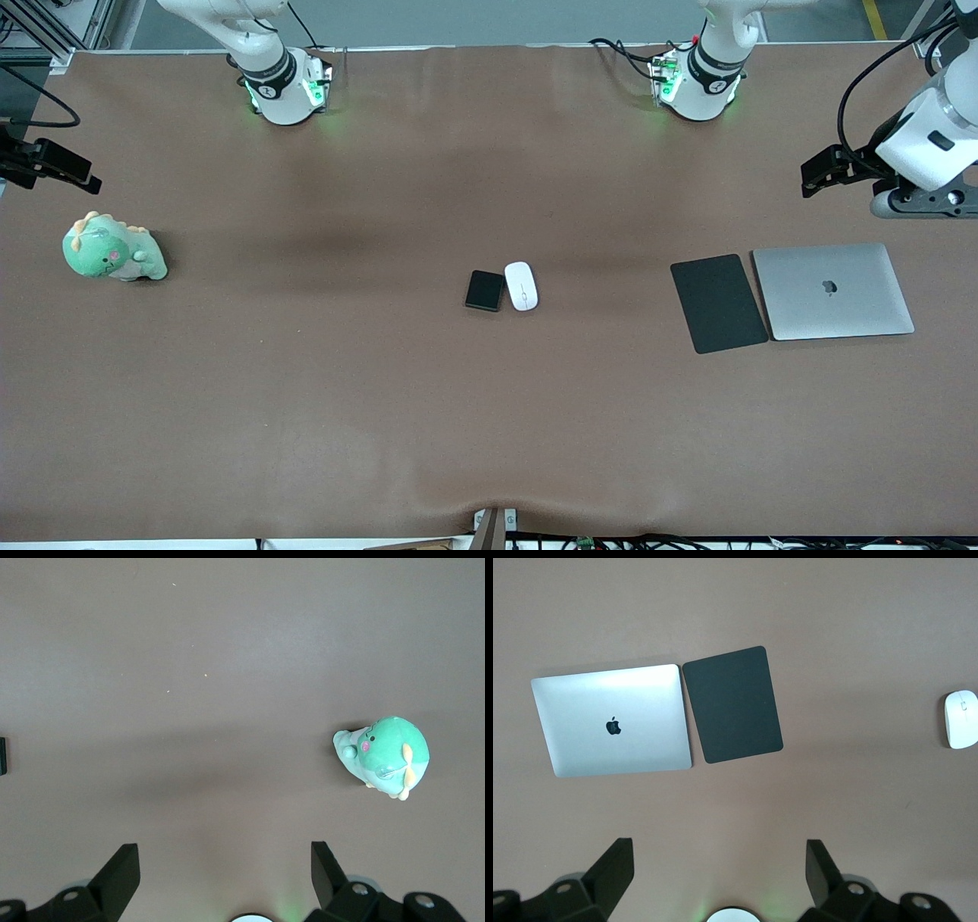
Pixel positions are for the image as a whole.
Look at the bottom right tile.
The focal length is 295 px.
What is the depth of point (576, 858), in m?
0.693
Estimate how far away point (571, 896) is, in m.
0.099
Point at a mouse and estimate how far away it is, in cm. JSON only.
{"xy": [961, 719], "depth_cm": 54.3}
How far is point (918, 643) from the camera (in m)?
0.536
